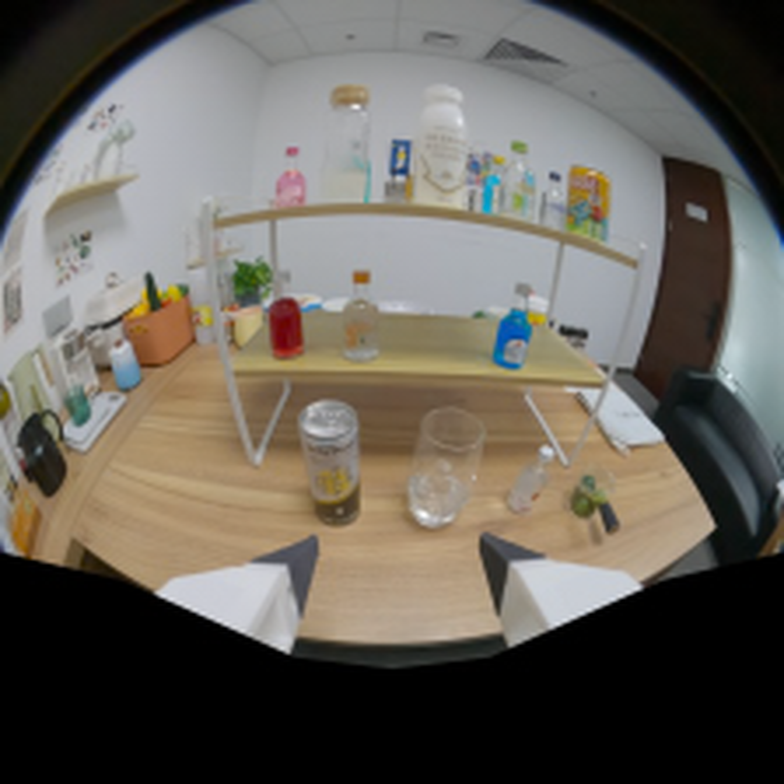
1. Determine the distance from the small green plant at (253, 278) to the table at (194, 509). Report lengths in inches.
I get 50.6 inches.
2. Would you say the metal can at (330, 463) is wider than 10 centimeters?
no
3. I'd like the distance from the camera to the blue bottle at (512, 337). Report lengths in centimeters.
Around 32.0 centimeters.
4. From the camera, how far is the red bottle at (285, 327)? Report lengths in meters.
It's roughly 0.313 meters from the lens.
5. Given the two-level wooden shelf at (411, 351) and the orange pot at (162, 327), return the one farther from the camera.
Probably the orange pot.
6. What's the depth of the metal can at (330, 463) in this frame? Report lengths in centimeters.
Approximately 27.1 centimeters.
